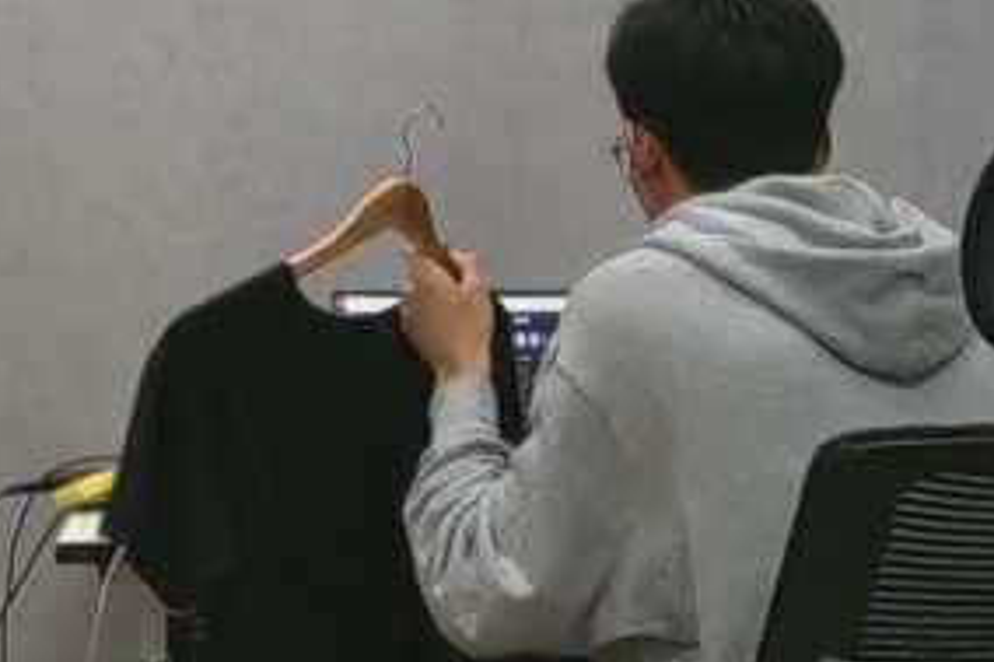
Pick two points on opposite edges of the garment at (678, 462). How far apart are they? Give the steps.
Physical span: about 44.0 cm
Edge pixels: (531, 650), (886, 198)
Span in the image = sqrt((886 - 531)^2 + (650 - 198)^2) = 575 px
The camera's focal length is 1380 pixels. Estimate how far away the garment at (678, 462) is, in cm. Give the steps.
Depth = focal length * physical span / span in the image = 1380 * 44.0 / 575 = 105.6 cm
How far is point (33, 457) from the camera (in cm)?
194.1
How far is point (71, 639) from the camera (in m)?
1.960
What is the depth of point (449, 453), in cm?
115.8
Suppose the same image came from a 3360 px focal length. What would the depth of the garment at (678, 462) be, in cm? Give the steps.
Depth = focal length * physical span / span in the image = 3360 * 44.0 / 575 = 257.1 cm
